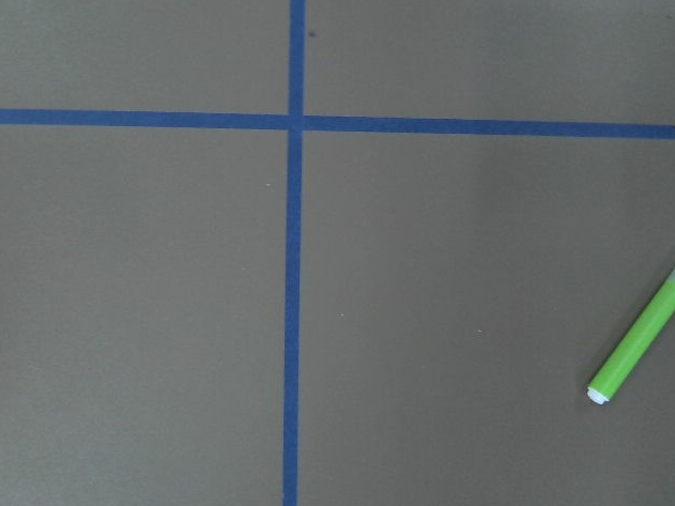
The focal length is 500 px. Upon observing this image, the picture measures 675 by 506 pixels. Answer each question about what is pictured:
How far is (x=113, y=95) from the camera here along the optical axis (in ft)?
1.081

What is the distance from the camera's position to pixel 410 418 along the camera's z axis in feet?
1.141

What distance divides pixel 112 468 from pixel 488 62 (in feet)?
1.244

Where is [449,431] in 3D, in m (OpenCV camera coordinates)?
(0.079, 0.126, 0.349)

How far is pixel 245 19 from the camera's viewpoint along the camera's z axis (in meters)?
0.332

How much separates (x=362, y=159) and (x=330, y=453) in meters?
0.205

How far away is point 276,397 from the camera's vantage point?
13.49 inches

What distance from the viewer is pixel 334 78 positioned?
337 mm

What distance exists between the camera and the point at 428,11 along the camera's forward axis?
13.32 inches

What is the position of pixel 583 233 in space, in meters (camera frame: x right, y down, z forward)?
(0.173, -0.014, 0.349)

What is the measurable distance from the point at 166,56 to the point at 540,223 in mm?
279

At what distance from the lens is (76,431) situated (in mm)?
336

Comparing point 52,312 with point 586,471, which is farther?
point 586,471

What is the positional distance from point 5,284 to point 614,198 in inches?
16.58

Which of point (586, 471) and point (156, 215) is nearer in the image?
point (156, 215)

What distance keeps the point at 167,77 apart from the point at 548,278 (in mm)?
295

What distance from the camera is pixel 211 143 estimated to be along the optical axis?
334mm

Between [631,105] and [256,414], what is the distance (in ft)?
1.112

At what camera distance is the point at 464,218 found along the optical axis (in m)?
0.344

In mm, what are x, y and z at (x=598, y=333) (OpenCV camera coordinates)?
(185, 57, 352)
